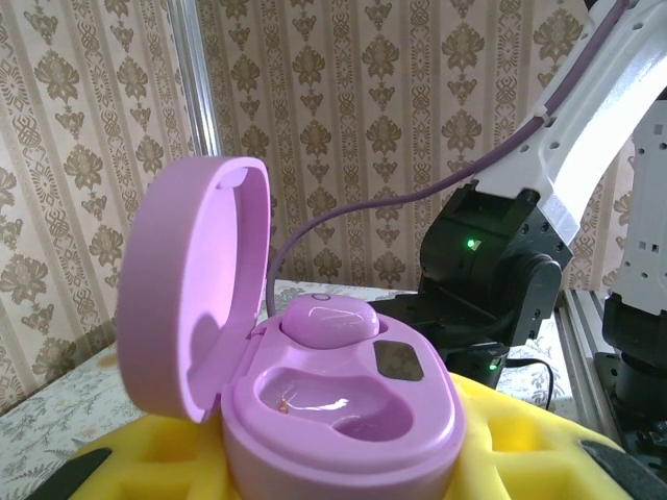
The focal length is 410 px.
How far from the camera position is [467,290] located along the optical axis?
25.1cm

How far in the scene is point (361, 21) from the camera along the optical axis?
0.711 metres

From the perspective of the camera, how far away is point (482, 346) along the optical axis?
251 millimetres

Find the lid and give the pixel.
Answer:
(193, 292)

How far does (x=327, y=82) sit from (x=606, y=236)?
0.567 metres

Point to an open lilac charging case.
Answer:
(344, 417)

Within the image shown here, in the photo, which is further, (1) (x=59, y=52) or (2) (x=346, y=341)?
(1) (x=59, y=52)

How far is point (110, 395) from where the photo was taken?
1.841 ft

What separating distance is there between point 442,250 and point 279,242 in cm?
69.4

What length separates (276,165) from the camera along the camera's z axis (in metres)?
0.865

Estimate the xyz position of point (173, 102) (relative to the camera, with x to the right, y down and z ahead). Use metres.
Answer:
(-0.333, -0.301, 0.820)

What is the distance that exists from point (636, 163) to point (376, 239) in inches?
20.48

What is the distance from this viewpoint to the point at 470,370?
0.254m

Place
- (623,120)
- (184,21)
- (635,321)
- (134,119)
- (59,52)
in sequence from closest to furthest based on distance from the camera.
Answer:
1. (623,120)
2. (635,321)
3. (59,52)
4. (134,119)
5. (184,21)

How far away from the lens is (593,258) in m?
0.706

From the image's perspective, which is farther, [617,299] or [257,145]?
[257,145]

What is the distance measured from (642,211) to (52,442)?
685 mm

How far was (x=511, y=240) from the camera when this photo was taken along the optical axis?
232 millimetres

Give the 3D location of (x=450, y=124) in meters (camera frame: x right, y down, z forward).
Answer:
(0.201, -0.223, 0.715)
